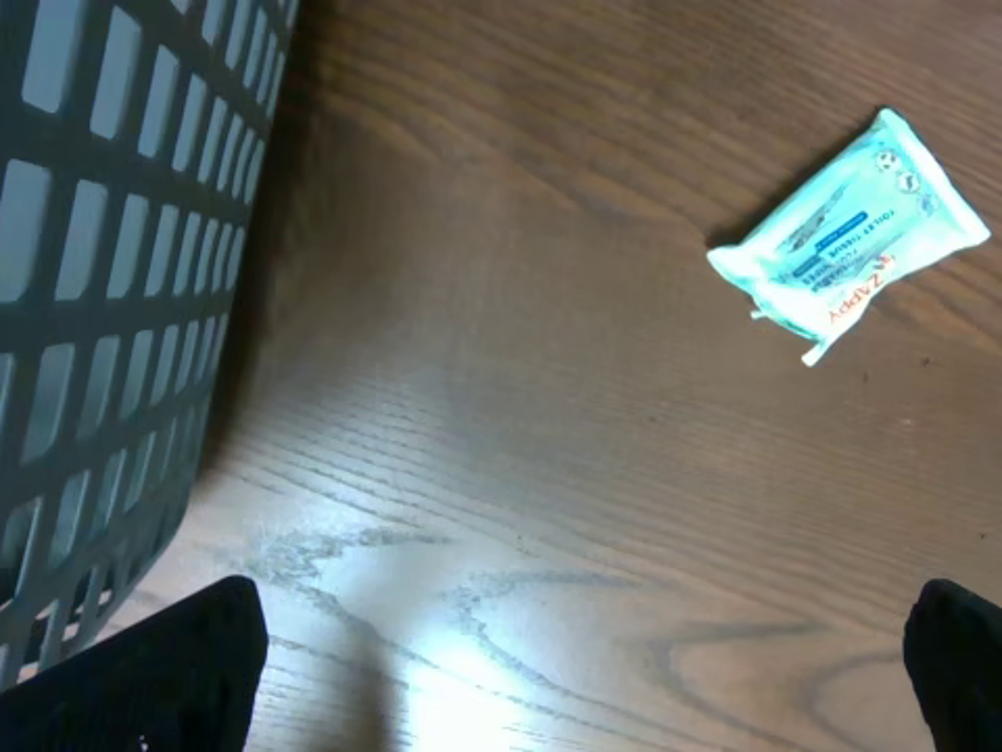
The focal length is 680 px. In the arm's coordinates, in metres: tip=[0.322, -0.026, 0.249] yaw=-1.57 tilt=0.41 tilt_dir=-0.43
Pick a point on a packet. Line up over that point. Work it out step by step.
Packet: at (879, 218)
Where the gripper would land: (488, 399)
Gap right in the picture ≈ 0.195 m
Gap up in the picture ≈ 0.094 m
Picture right, in the arm's axes = (cos(yaw), sin(yaw)) = (cos(-1.57), sin(-1.57)) = (0.001, -1.000)
Picture up, in the arm's axes = (-sin(yaw), cos(yaw)) = (1.000, 0.001)
Move = gap right × picture right + gap up × picture up = 0.195 × (0.001, -1.000) + 0.094 × (1.000, 0.001) = (0.094, -0.195) m
Target = tip + move = (0.322, -0.026) + (0.094, -0.195) = (0.416, -0.221) m
Length of the move = √(0.094² + (-0.195)²) = 0.216 m
Lined up already (within 0.02 m)? 0.216 ≥ 0.02, so no
